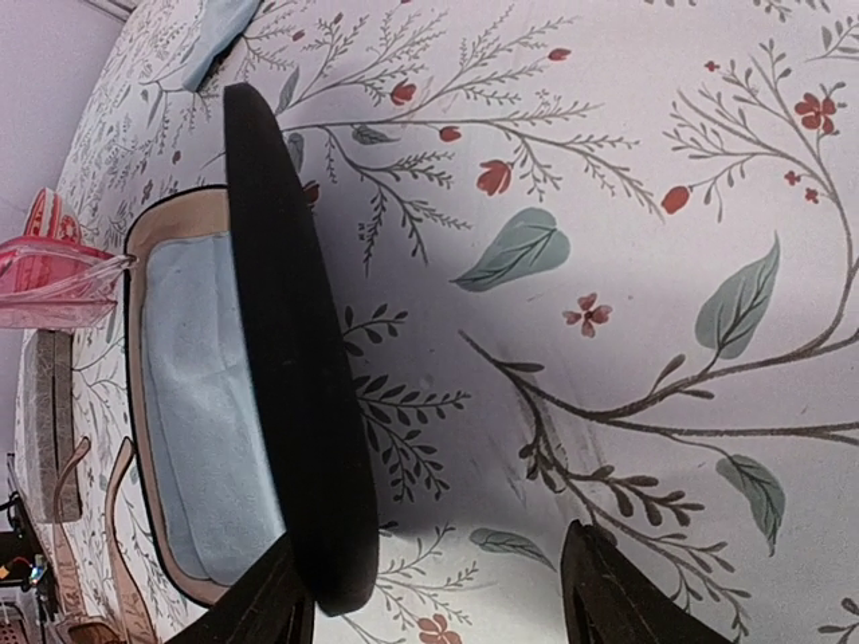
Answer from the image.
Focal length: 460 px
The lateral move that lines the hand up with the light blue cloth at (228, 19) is 134 millimeters to the left.
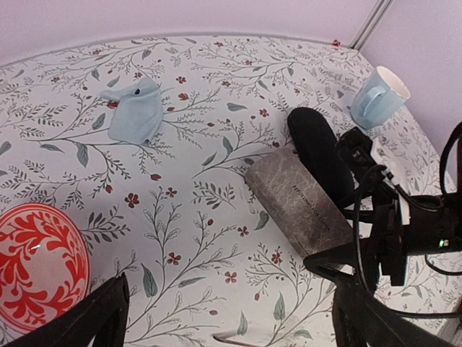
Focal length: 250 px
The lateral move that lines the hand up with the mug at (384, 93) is 260 millimeters to the right.
